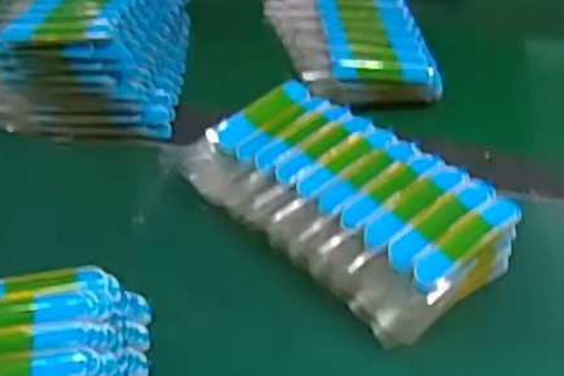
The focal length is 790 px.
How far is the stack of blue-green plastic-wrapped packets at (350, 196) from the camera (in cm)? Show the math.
Edge pixels: (243, 108), (470, 295)
True span ~ 14.8 cm
Span in the image = sqrt((470 - 243)**2 + (295 - 108)**2) = 294 px
Depth = focal length * true span / span in the image = 790 * 14.8 / 294 = 39.8 cm
